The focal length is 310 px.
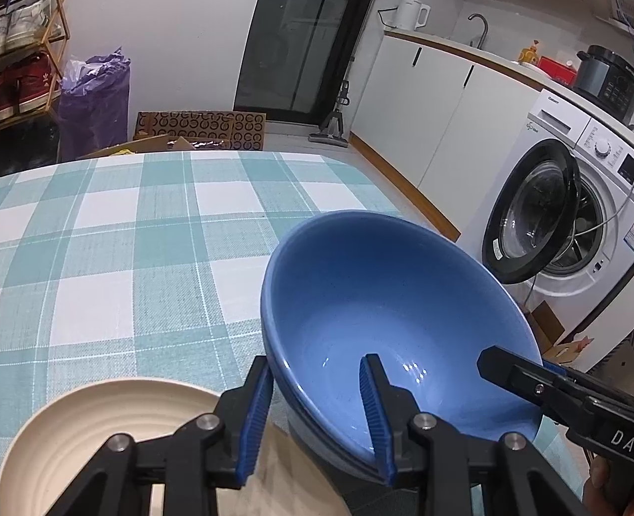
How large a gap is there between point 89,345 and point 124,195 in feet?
0.690

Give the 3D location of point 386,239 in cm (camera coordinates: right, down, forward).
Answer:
(4.6, -1.3, 20.3)

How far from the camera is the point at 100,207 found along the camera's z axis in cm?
29.0

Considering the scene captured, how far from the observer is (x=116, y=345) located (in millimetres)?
183

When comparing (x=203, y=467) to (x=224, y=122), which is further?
(x=224, y=122)

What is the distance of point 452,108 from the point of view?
1235 mm

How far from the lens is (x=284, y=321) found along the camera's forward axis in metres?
0.146

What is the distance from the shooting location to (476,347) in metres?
0.184

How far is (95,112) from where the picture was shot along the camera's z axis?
1.921ft

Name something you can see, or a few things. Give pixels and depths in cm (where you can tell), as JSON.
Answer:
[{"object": "blue bowl", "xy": [370, 301], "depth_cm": 20.7}, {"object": "shoe rack", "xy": [53, 78]}, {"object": "ridged cream plate", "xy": [70, 441]}, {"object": "checked table", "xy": [95, 251], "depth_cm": 24.1}, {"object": "washing machine", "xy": [569, 211], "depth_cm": 52.7}]

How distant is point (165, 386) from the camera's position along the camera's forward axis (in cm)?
14.0

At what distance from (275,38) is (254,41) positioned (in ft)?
0.393

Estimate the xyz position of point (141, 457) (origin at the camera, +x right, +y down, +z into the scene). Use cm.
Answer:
(-4.8, 5.3, 6.0)

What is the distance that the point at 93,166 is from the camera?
0.348 meters

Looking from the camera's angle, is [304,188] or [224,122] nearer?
[304,188]

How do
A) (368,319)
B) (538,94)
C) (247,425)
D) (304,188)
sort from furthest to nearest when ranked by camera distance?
(538,94)
(304,188)
(368,319)
(247,425)

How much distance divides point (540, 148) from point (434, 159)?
2.270ft

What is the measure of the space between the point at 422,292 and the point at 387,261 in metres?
0.035
